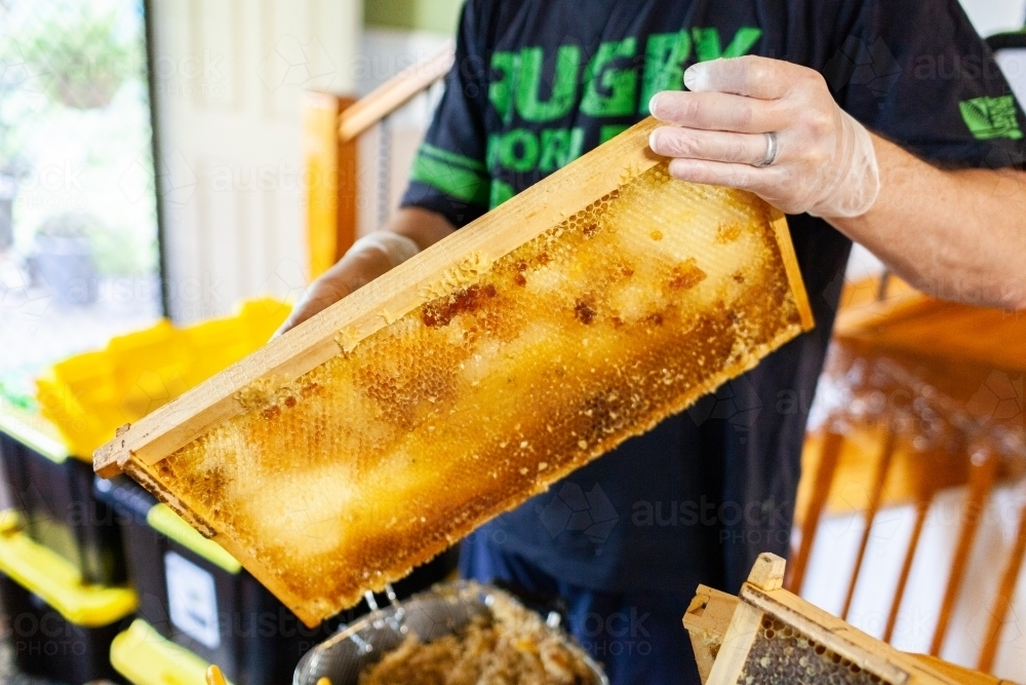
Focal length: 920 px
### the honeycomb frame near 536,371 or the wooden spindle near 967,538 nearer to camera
The honeycomb frame

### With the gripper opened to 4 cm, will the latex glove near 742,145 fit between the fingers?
No

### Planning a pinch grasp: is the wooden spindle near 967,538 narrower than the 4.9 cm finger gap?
Yes

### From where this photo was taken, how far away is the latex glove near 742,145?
60.8 cm

